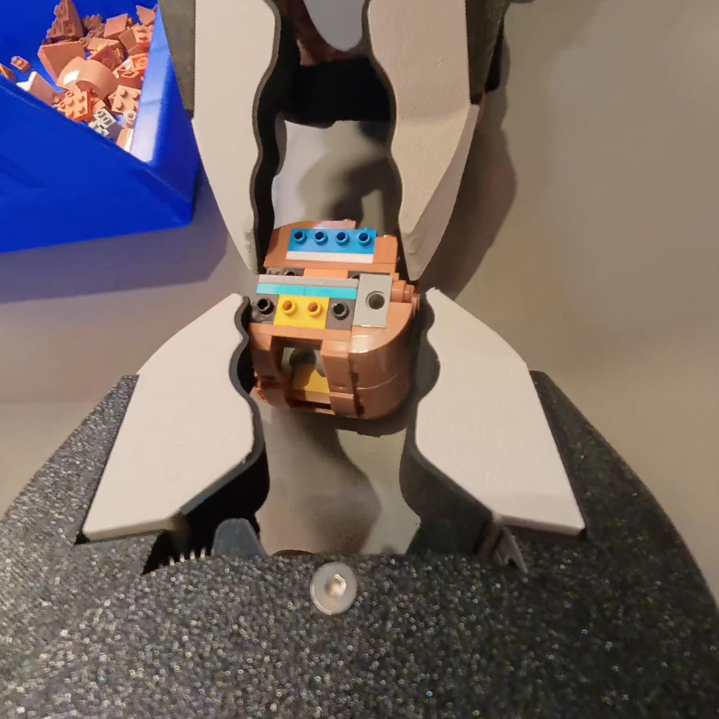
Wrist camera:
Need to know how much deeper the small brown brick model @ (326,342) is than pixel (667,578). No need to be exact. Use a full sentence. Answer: The camera's distance to the small brown brick model @ (326,342) is greater than its distance to pixel (667,578) by 0.05 metres.
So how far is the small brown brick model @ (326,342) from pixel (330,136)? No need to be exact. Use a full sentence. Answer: The straight-line distance between the small brown brick model @ (326,342) and pixel (330,136) is 0.14 metres.
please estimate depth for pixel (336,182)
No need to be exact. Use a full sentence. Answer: Measured from the camera, pixel (336,182) is 0.19 metres away.
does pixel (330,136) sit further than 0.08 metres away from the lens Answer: yes
